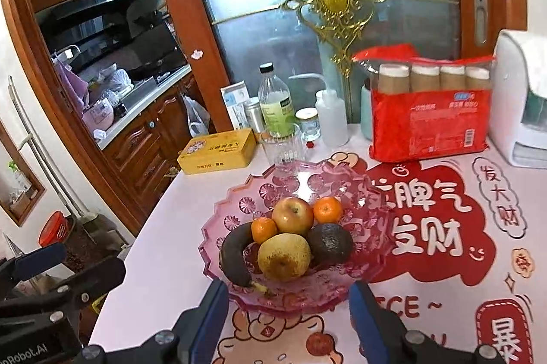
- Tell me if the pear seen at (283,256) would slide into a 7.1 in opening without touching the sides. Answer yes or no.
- Yes
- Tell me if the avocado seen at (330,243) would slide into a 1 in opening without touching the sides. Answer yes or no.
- No
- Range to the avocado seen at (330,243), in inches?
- Measured from the camera, the avocado seen at (330,243) is 13.6 in away.
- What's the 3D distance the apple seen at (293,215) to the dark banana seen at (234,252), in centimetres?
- The estimated distance from the dark banana seen at (234,252) to the apple seen at (293,215) is 10.2 cm.
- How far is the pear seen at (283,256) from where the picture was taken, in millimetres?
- The distance from the camera to the pear seen at (283,256) is 336 mm.
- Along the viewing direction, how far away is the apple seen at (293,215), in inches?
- In camera coordinates, the apple seen at (293,215) has a depth of 15.4 in.
